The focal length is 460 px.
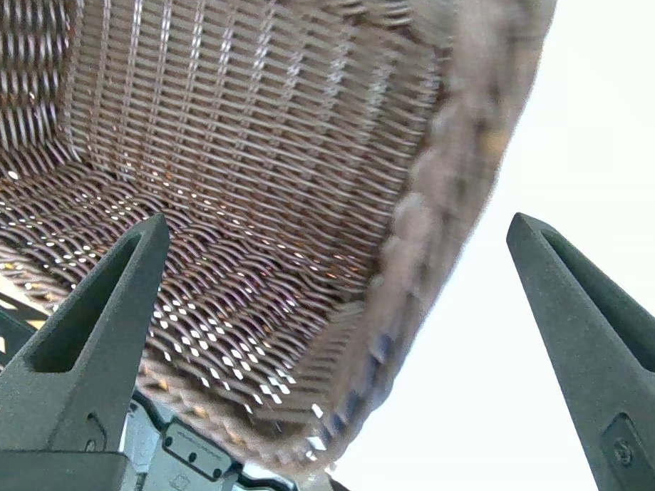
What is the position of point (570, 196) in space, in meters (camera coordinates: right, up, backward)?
(0.147, 0.030, -0.290)

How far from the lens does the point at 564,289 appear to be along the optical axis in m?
0.100

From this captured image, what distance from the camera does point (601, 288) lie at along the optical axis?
9.7 cm

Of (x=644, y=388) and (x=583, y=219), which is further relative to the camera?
(x=583, y=219)

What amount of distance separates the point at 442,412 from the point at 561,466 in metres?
0.086

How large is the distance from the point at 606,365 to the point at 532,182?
9.08 inches

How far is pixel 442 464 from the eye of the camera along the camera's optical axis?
36.6cm

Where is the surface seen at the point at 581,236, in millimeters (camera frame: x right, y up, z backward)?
(155, 6, -293)

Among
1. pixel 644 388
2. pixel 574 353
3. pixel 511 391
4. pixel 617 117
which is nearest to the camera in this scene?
pixel 644 388

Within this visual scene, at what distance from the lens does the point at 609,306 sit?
0.095m

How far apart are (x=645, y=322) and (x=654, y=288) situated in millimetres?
242

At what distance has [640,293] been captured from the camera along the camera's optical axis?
291mm

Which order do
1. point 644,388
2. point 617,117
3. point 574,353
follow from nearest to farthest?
point 644,388, point 574,353, point 617,117

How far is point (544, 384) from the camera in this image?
32.5cm

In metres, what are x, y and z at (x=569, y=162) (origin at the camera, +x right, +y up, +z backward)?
(0.144, 0.050, -0.285)

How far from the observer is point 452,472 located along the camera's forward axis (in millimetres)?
365

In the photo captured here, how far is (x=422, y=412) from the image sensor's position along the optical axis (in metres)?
0.360

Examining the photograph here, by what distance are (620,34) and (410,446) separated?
0.311 metres

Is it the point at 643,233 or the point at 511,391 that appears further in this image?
the point at 511,391

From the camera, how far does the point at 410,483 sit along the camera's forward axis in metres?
0.380

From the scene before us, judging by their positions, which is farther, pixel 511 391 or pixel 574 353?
pixel 511 391

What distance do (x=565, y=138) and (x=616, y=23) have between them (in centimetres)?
6.3

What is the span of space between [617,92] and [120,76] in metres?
0.327
